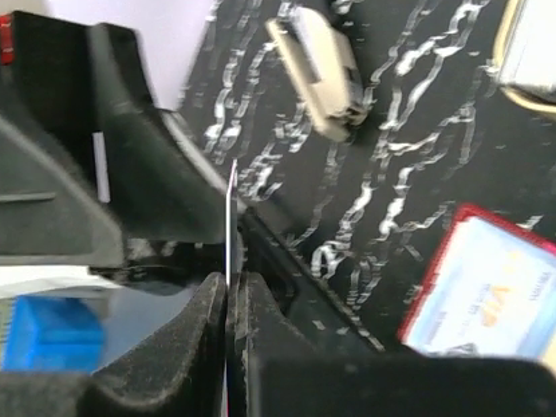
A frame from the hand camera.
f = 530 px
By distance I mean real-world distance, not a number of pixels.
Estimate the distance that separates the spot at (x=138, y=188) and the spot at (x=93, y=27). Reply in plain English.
Between the spot at (x=138, y=188) and the spot at (x=93, y=27), the distance is 7.9 centimeters.
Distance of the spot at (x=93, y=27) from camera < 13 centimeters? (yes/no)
no
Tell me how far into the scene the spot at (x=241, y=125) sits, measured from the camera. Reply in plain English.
As far as I can tell, the spot at (x=241, y=125) is 58.0 centimeters from the camera.
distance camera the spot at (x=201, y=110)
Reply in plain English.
In camera coordinates, the spot at (x=201, y=110) has a depth of 66.1 centimeters.
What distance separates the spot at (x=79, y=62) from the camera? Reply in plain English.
The camera sees the spot at (x=79, y=62) at a depth of 23.2 centimeters.
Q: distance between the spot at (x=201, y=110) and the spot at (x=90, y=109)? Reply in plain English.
The segment joining the spot at (x=201, y=110) and the spot at (x=90, y=109) has a length of 43.3 centimeters.
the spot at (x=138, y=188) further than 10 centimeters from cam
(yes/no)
yes
